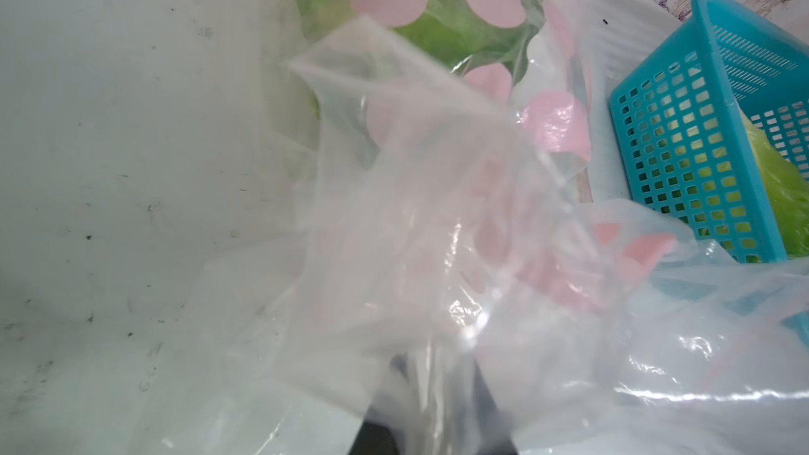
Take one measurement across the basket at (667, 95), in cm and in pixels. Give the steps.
True size ≈ 18.8 cm
Edge pixels: (688, 20), (779, 260)
Size in the image = √((779 − 688)² + (260 − 20)²) = 257 px
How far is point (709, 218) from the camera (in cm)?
25.9
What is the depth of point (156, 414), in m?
0.14
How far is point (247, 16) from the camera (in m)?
0.19
